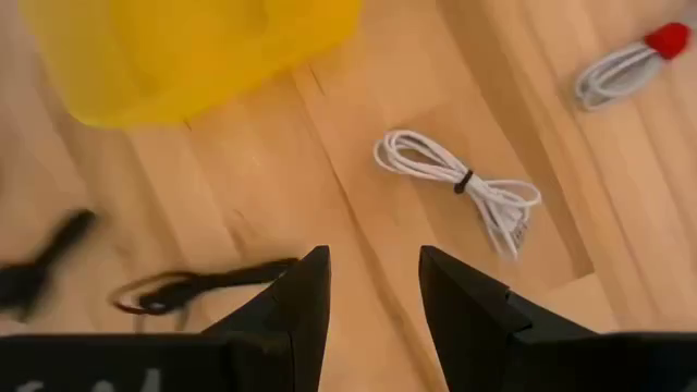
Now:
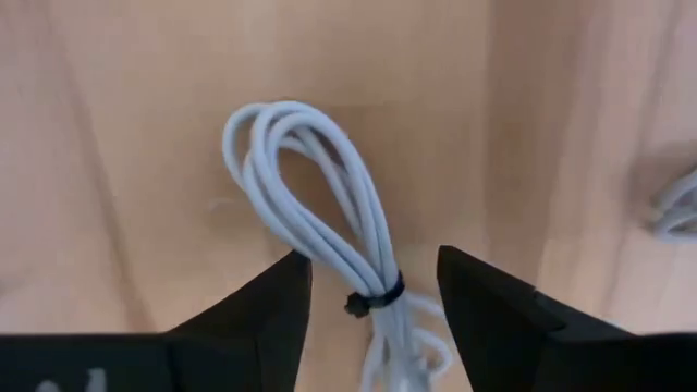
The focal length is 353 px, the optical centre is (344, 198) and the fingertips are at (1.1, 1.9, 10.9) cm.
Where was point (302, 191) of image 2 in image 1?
[413, 157]
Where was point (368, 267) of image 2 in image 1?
[452, 171]
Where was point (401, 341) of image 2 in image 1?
[493, 195]
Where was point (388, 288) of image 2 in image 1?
[465, 174]
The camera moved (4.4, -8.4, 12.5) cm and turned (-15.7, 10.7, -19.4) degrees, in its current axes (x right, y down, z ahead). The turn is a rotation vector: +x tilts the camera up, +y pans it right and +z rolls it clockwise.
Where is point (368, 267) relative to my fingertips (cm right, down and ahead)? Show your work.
In image 1: (452, 171)
Lens distortion: small
Without the rotation = (452, 171) rotated by (15.7, -10.7, 19.4) degrees = (406, 102)
Disparity in y = 102 - 267 = -165 px
Pixels from centre = 102 - 198 = -96 px
Depth = (focal length × move down - pixels from centre × move ahead) / disparity = (353 × (-8.4) - (-96) × 12.5) / (-165) = (-2965.2 - (-1200)) / (-165) = -1765.2 / (-165) = 10.7 cm
Right of the camera = (x - centre x) × depth / focal length = (368 - 344) × 10.7 / 353 = 0.7 cm
Down from the camera = (y - centre y) × depth / focal length = (267 - 198) × 10.7 / 353 = 2.1 cm
From the fingertips = (right, down, depth) - fingertips = (0.7, 2.1, 10.7) - (1.1, 1.9, 10.9) = (-0.4, 0.2, -0.2) cm
Between the fingers? yes
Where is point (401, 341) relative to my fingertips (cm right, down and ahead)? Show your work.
In image 1: (493, 195)
Lens distortion: small
Without the rotation = (493, 195) rotated by (15.7, -10.7, 19.4) degrees = (432, 138)
Disparity in y = 138 - 341 = -203 px
Pixels from centre = 138 - 198 = -60 px
Depth = (focal length × move down - pixels from centre × move ahead) / disparity = (353 × (-8.4) - (-60) × 12.5) / (-203) = (-2965.2 - (-750)) / (-203) = -2215.2 / (-203) = 10.9 cm
Right of the camera = (x - centre x) × depth / focal length = (401 - 344) × 10.9 / 353 = 1.8 cm
Down from the camera = (y - centre y) × depth / focal length = (341 - 198) × 10.9 / 353 = 4.4 cm
From the fingertips = (right, down, depth) - fingertips = (1.8, 4.4, 10.9) - (1.1, 1.9, 10.9) = (0.7, 2.5, 0.0) cm
Between the fingers? no
